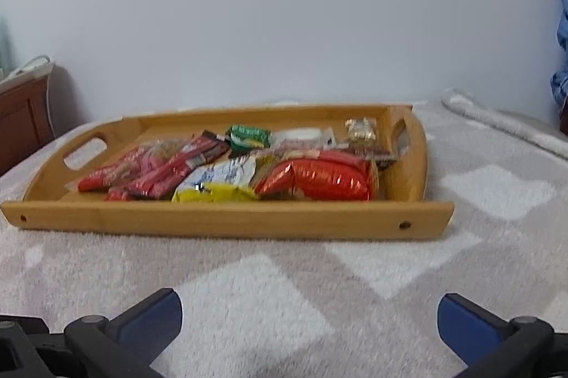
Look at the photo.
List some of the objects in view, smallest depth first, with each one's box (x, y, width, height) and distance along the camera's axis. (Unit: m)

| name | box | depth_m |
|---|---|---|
| red snack packet | [254, 151, 119, 50] | 0.281 |
| yellow snack packet | [172, 181, 86, 22] | 0.295 |
| wooden tray | [1, 105, 453, 135] | 0.296 |
| red snack packet | [105, 186, 28, 15] | 0.311 |
| red snack packet | [125, 131, 105, 68] | 0.318 |
| red snack packet | [77, 143, 77, 49] | 0.345 |
| green snack packet | [227, 124, 43, 28] | 0.384 |

